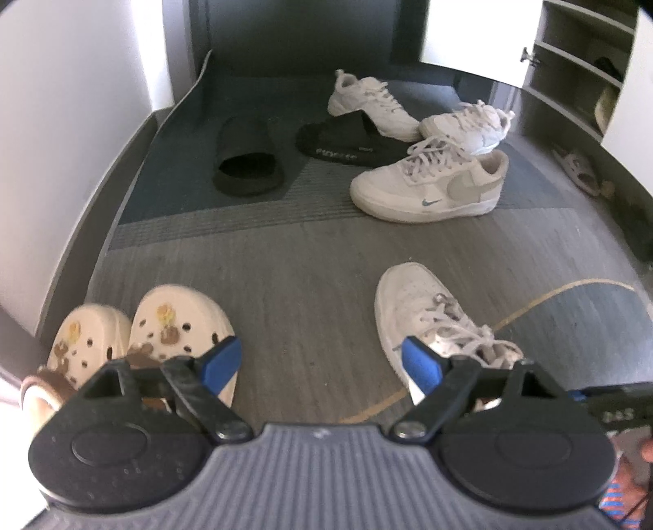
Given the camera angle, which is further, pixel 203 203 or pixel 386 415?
pixel 203 203

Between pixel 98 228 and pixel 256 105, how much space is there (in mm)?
563

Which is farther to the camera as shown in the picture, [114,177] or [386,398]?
[114,177]

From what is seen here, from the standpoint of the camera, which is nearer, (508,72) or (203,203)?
(203,203)

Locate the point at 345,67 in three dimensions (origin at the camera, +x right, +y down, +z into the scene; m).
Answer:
(0.057, -0.677, 0.861)

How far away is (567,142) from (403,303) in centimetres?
113.9

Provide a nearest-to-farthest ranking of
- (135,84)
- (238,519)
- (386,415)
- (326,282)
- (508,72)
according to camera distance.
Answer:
(238,519) < (386,415) < (326,282) < (135,84) < (508,72)

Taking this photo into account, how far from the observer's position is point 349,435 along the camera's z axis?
2.33 inches

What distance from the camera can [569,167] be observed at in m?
0.711

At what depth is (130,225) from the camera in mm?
432

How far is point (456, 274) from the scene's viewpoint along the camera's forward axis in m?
0.401

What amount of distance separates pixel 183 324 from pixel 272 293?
0.130m

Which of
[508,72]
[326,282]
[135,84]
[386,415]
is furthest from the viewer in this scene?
[508,72]

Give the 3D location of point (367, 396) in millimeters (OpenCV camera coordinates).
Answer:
(39, 131, 289)

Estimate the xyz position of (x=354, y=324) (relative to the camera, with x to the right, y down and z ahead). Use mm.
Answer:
(29, 65, 343)

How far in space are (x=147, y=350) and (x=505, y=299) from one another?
436mm

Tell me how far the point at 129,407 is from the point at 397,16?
112.7 cm

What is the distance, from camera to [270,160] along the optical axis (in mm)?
504

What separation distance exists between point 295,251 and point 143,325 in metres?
0.225

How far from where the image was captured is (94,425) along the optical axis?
4.8cm

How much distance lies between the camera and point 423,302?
0.284 metres

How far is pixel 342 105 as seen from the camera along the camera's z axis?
0.691 m

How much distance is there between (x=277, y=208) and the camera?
0.467 metres
